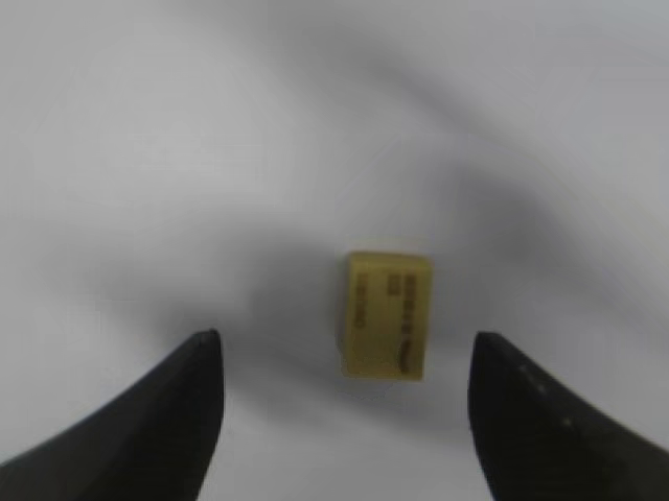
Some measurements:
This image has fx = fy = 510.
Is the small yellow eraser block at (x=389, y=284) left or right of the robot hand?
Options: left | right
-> right
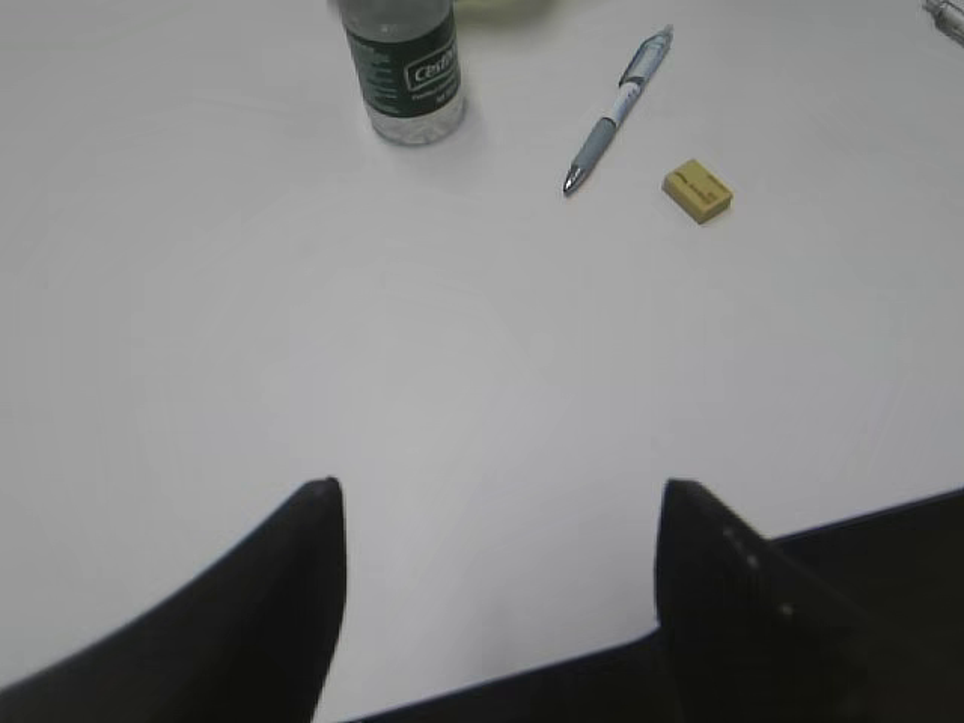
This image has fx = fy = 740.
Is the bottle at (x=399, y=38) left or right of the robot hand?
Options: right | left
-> left
